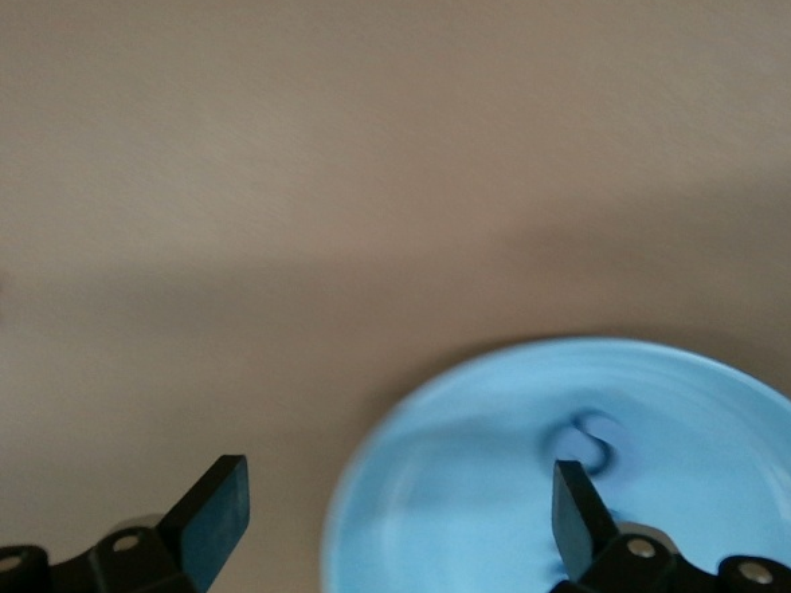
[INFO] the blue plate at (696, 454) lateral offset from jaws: 106 mm to the right.
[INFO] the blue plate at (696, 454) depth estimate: 189 mm.
